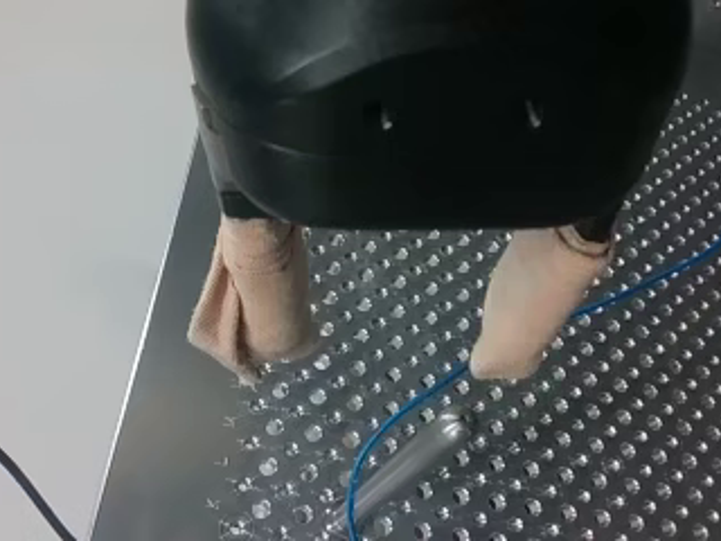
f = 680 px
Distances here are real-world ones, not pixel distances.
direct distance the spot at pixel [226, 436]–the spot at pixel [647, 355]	261 mm
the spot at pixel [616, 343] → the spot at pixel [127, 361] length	286 mm
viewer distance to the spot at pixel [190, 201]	398 mm
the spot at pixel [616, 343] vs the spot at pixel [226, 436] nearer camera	the spot at pixel [226, 436]
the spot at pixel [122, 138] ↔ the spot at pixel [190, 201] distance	58 mm
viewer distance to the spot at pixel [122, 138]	409 mm
